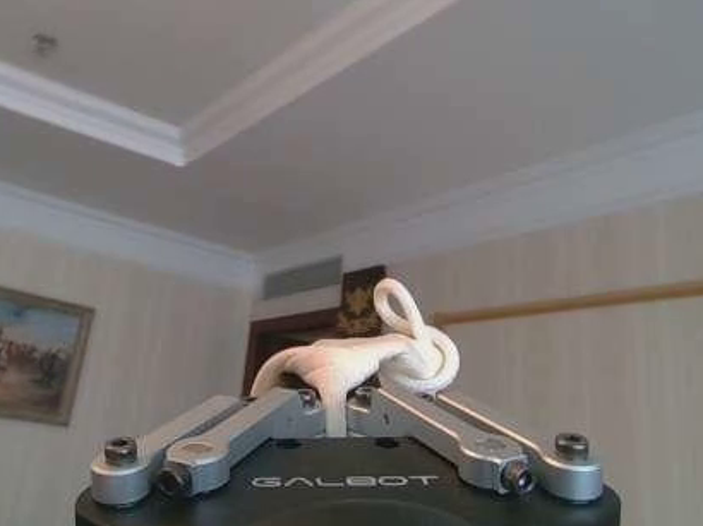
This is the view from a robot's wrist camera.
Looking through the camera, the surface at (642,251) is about 2.26 m away.
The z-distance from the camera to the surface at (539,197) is 2.62 m.
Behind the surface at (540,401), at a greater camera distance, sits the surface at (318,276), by 1.18 m.
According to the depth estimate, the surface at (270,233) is 3.64 m from the camera.
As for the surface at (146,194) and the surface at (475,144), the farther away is the surface at (146,194).
